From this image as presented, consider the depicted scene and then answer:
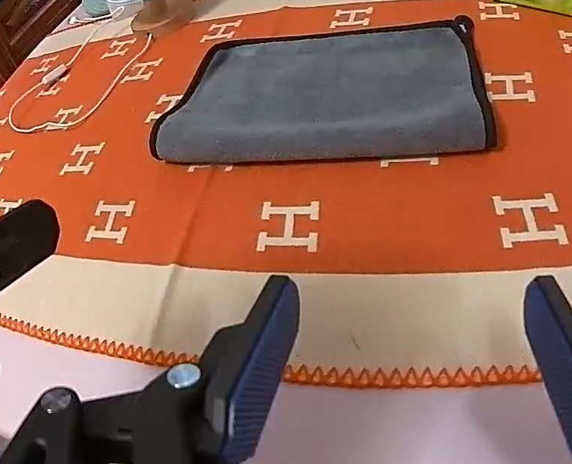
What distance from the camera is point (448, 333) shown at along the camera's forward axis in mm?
265

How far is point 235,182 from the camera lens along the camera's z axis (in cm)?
38.7

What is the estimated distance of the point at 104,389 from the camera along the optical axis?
1.015 feet

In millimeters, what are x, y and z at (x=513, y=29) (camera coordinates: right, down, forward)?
(236, -215, 416)

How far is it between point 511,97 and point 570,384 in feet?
1.15

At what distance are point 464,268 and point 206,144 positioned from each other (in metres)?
0.24

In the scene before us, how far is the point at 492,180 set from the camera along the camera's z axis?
1.037 ft

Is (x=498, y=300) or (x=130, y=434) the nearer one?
(x=130, y=434)

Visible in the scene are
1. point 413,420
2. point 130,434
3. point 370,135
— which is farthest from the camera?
point 370,135

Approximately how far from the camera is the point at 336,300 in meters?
0.30

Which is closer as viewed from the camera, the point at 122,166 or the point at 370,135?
the point at 370,135

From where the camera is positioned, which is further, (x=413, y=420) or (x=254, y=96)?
(x=254, y=96)

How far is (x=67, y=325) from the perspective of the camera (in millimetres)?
350

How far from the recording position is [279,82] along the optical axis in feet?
1.43

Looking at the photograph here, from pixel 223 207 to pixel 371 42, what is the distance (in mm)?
229

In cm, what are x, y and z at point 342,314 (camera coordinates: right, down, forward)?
(3.4, 5.3, 29.4)

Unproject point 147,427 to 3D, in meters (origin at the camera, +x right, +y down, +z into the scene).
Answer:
(-0.027, 0.036, 0.078)

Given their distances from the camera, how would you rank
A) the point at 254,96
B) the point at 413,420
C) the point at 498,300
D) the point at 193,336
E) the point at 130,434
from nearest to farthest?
the point at 130,434 → the point at 413,420 → the point at 498,300 → the point at 193,336 → the point at 254,96

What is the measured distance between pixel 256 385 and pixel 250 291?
22.9cm

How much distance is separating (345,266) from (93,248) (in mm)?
226

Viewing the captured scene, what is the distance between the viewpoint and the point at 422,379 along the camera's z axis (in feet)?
0.83

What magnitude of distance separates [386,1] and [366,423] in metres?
0.48

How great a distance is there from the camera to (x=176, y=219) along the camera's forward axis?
14.98 inches
